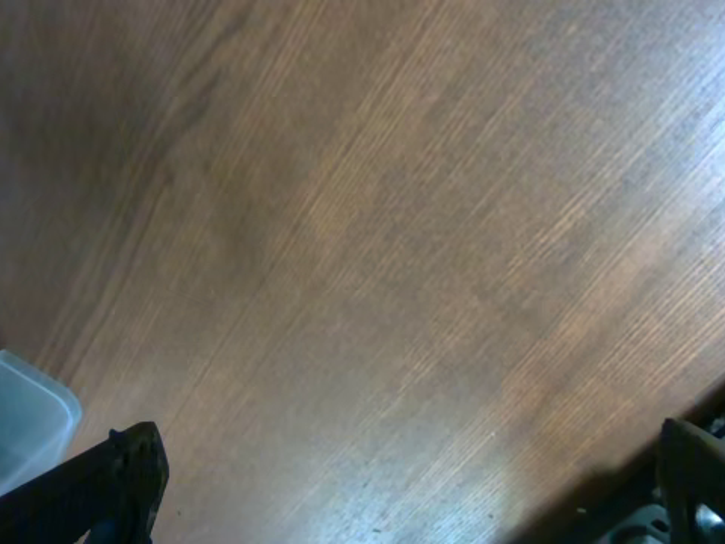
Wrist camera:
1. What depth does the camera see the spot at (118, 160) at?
29.0 cm
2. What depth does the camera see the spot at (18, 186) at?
31.2 cm
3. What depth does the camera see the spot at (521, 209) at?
24.6 cm
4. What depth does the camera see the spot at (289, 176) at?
26.9 cm
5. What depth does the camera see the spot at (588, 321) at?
25.8 cm
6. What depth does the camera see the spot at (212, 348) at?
32.2 cm
